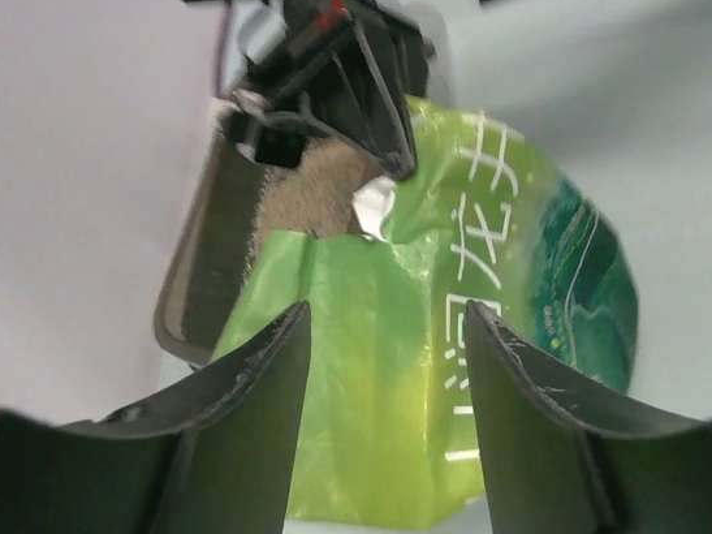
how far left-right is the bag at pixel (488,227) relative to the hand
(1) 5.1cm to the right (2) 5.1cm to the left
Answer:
1
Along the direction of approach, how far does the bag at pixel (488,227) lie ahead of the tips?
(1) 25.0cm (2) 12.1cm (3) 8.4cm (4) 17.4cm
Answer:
3
